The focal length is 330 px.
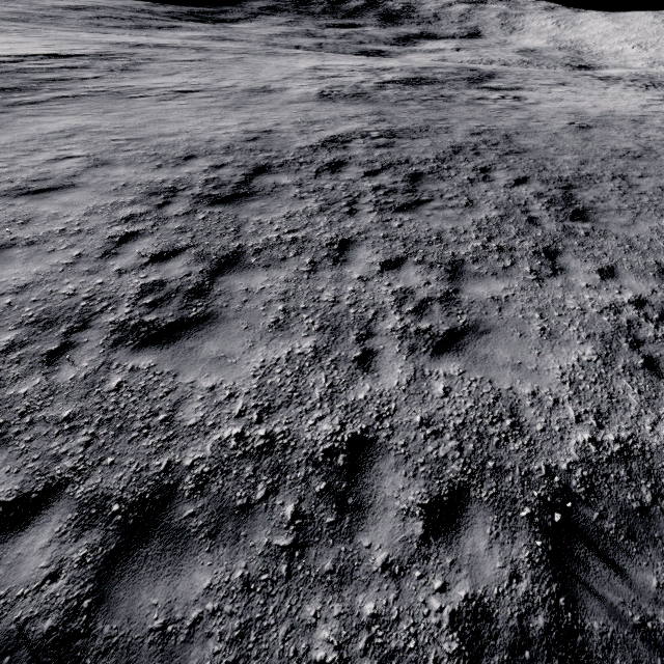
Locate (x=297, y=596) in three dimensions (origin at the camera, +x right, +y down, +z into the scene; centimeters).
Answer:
(-30, 231, 290)

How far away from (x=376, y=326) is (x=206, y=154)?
7.79 m

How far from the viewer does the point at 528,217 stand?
765 cm

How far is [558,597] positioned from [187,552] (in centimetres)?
338

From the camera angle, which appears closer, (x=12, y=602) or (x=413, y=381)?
(x=12, y=602)

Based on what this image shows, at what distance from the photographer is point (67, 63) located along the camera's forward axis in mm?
18641

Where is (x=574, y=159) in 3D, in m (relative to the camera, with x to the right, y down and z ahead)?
(7.65, -5.46, 10.48)

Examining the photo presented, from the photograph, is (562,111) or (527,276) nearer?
(527,276)

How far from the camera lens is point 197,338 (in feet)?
15.4

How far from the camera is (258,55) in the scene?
26.3 metres

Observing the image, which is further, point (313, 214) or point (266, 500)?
point (313, 214)

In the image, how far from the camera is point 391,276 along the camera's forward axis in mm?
5875

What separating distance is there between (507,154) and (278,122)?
782 centimetres

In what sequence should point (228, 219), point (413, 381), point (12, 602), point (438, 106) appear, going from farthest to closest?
point (438, 106)
point (228, 219)
point (413, 381)
point (12, 602)

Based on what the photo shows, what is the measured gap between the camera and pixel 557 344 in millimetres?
4934

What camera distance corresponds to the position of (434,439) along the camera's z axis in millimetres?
3826

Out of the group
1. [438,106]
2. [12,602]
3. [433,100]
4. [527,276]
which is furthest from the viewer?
[433,100]

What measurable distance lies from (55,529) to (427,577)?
11.4 ft

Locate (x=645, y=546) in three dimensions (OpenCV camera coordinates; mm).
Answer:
(3096, 2114, 3275)

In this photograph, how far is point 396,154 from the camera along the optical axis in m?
10.0

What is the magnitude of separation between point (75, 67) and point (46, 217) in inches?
718

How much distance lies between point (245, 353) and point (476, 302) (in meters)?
3.80

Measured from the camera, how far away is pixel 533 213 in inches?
307
